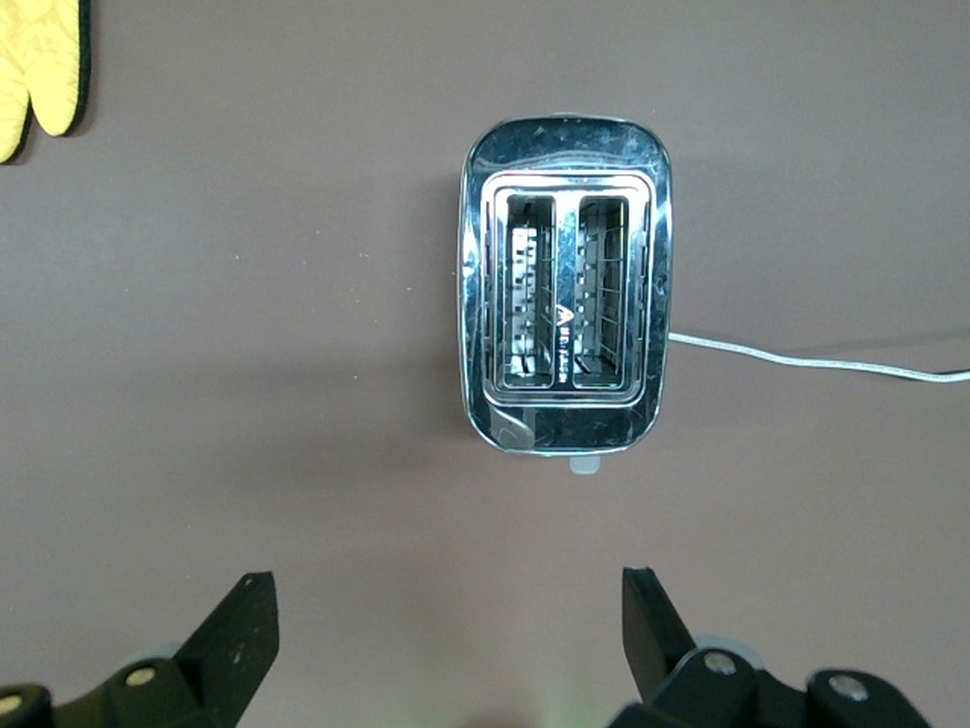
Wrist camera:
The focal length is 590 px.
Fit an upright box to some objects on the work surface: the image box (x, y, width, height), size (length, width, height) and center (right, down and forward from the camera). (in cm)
- silver toaster: [458, 115, 213, 358], [26.4, 14.8, 18.3], [6.2, -5.2, 51.2] cm

